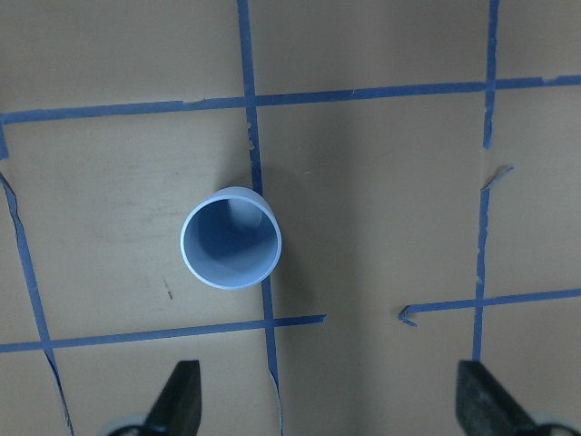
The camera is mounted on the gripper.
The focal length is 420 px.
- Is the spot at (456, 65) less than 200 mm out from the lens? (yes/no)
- No
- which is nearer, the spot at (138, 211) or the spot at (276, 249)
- The spot at (276, 249) is closest.
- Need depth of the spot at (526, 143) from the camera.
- I'd say 437 mm.
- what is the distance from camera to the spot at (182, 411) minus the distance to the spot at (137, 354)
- Approximately -340 mm.
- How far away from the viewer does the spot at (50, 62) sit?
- It's roughly 383 mm from the lens.
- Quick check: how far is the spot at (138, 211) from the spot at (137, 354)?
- My estimate is 163 mm.
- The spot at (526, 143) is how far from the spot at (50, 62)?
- I'd say 473 mm.
